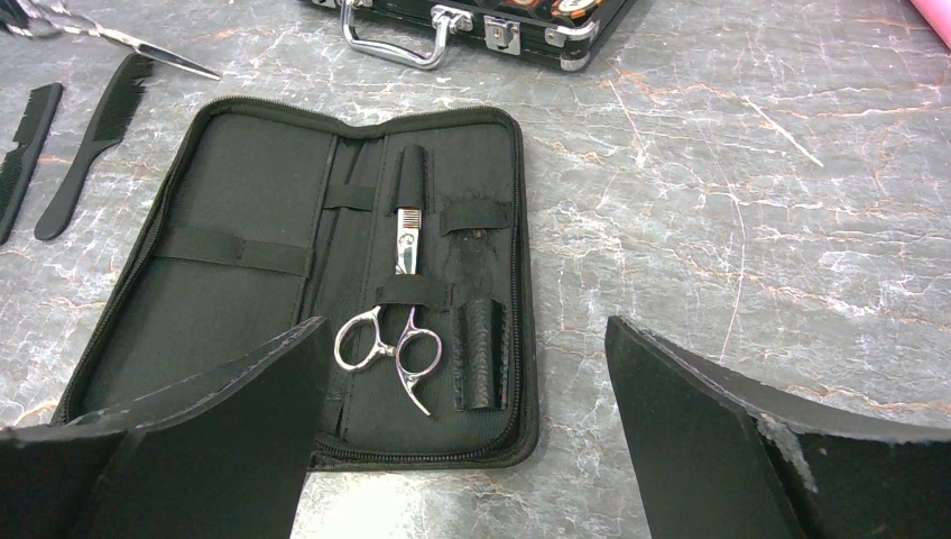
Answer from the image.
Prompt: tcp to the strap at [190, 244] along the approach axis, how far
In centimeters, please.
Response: 9.1cm.

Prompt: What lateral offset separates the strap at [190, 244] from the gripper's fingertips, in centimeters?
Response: Left by 14.9cm.

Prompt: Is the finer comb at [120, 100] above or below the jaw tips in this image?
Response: Above.

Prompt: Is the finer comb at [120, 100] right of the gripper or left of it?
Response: Left.

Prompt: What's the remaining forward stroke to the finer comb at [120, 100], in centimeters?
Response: 28.1cm.

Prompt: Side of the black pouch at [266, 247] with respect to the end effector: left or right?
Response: Left.

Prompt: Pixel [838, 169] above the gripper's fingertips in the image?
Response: Yes.

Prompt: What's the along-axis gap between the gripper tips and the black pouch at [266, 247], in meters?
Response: 0.099m.

